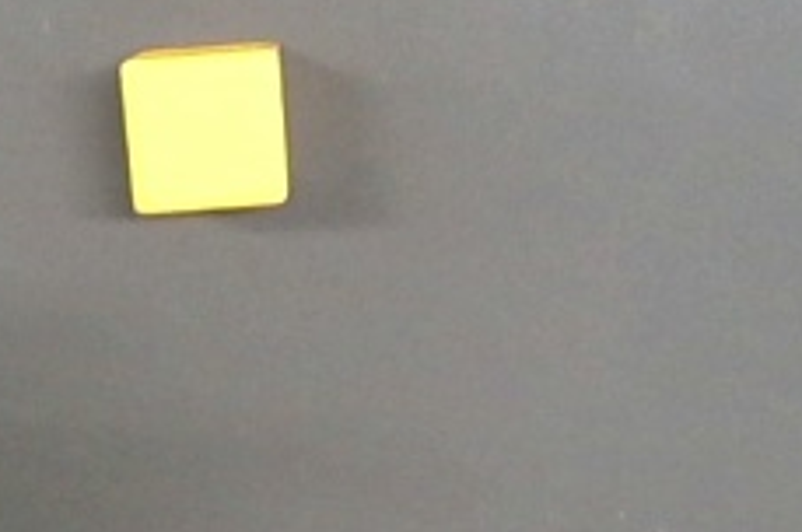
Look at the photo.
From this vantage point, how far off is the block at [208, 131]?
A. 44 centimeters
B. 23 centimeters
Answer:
A
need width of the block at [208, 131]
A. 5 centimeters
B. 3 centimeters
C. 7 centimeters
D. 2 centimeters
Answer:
A
